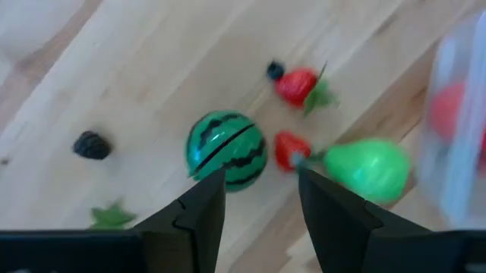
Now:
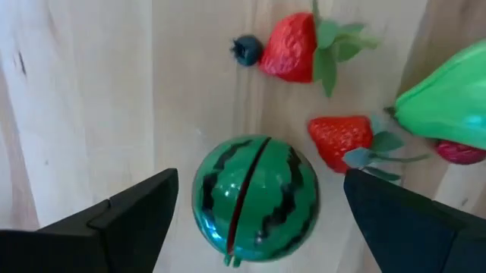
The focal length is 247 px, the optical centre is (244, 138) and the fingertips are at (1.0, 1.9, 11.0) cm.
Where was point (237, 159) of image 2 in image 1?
[234, 122]
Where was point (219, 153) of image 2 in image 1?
[225, 113]
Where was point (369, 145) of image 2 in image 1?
[306, 155]
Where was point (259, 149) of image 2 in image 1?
[246, 126]
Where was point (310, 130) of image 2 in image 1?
[276, 137]
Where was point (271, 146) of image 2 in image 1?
[253, 129]
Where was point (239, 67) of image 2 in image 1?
[263, 77]
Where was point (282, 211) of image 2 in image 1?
[242, 161]
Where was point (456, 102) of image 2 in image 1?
[355, 159]
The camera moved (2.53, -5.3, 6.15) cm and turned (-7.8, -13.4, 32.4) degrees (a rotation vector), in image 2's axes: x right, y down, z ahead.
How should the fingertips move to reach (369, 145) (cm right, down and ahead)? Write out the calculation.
In image 1: (306, 155)
Lens distortion: small
With the camera's turn undone = (306, 155) rotated by (7.8, 13.4, -32.4) degrees = (360, 66)
Disparity in y = 66 − 145 = -79 px
Pixels from centre = 66 − 138 = -72 px
Depth = (focal length × move down − pixels from centre × move ahead) / disparity = (247 × (-5.3) − (-72) × 6.15) / (-79) = (-1309.1 − (-442.8)) / (-79) = -866.3 / (-79) = 11.0 cm
Right of the camera = (x − centre x) × depth / focal length = (369 − 244) × 11.0 / 247 = 5.6 cm
Down from the camera = (y − centre y) × depth / focal length = (145 − 138) × 11.0 / 247 = 0.3 cm
Offset = (right, down, depth) − fingertips = (5.6, 0.3, 11.0) − (1.0, 1.9, 11.0) = (4.6, -1.6, 0.0) cm
Would the fingertips close on that exact spot? maybe
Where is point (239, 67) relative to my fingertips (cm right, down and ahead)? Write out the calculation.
In image 1: (263, 77)
Lens distortion: small
With the camera's turn undone = (263, 77) rotated by (7.8, 13.4, -32.4) degrees = (273, 22)
Disparity in y = 22 − 67 = -45 px
Pixels from centre = 22 − 138 = -116 px
Depth = (focal length × move down − pixels from centre × move ahead) / disparity = (247 × (-5.3) − (-116) × 6.15) / (-45) = (-1309.1 − (-713.4)) / (-45) = -595.7 / (-45) = 13.2 cm
Right of the camera = (x − centre x) × depth / focal length = (239 − 244) × 13.2 / 247 = -0.3 cm
Down from the camera = (y − centre y) × depth / focal length = (67 − 138) × 13.2 / 247 = -3.8 cm
Offset = (right, down, depth) − fingertips = (-0.3, -3.8, 13.2) − (1.0, 1.9, 11.0) = (-1.3, -5.7, 2.2) cm
Would the fingertips close on that exact spot? no
